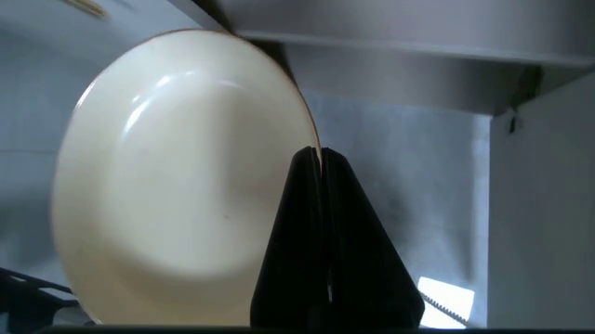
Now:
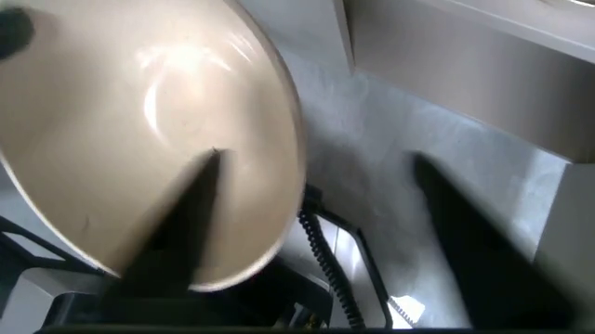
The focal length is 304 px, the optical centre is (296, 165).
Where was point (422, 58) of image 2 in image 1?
[344, 68]
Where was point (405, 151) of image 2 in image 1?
[367, 147]
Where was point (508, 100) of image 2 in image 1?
[423, 82]
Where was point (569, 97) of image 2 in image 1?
[470, 67]
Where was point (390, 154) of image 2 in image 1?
[355, 153]
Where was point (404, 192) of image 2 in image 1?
[376, 183]
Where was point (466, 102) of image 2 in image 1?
[390, 93]
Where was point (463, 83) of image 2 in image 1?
[383, 78]
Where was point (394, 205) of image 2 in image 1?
[371, 197]
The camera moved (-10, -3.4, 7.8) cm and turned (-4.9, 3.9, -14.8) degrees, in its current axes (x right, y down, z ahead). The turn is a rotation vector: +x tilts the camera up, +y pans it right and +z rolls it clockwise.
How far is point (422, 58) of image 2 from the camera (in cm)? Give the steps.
Same point in image 1: (344, 68)
Lens distortion: small
Corrected for the turn = (344, 68) rotated by (4.9, -3.9, 14.8) degrees = (351, 53)
Shift in x = 351 - 422 = -71 px
Pixels from centre = 351 - 296 = 55 px
Depth = (focal length * move right - pixels from centre * move ahead) / shift = (304 * (-10) - 55 * 7.8) / (-71) = (-3040 - 429) / (-71) = -3469 / (-71) = 48.9 cm
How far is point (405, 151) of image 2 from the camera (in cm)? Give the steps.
Same point in image 1: (367, 147)
Lens distortion: small
Corrected for the turn = (367, 147) rotated by (4.9, -3.9, 14.8) degrees = (352, 137)
Shift in x = 352 - 405 = -53 px
Pixels from centre = 352 - 296 = 56 px
Depth = (focal length * move right - pixels from centre * move ahead) / shift = (304 * (-10) - 56 * 7.8) / (-53) = (-3040 - 436.8) / (-53) = -3476.8 / (-53) = 65.6 cm
